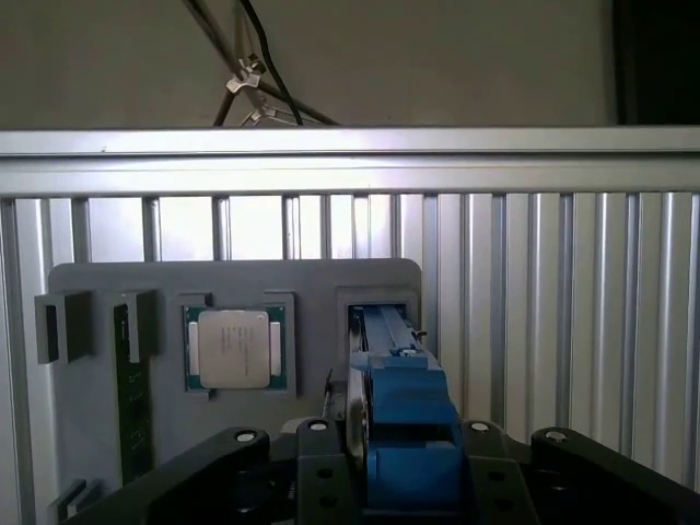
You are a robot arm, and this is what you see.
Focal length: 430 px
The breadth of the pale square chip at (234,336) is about 3.8 cm.
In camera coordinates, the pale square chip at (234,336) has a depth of 22.6 cm.
